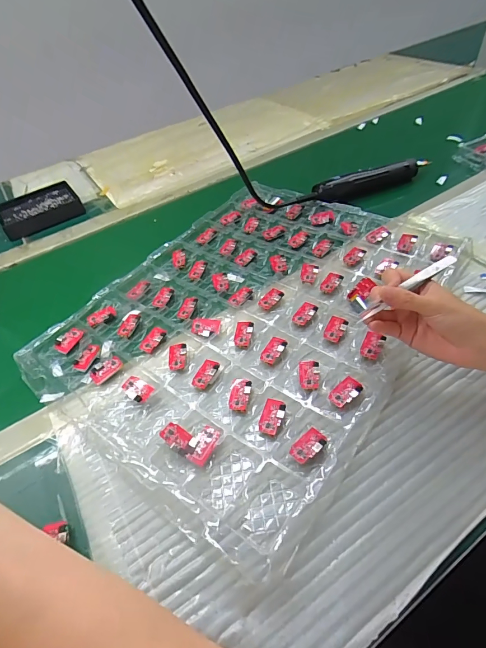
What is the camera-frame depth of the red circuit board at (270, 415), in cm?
36.1
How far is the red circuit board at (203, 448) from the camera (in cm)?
34.7
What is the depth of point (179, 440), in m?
0.343
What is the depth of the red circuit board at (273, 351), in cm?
41.2
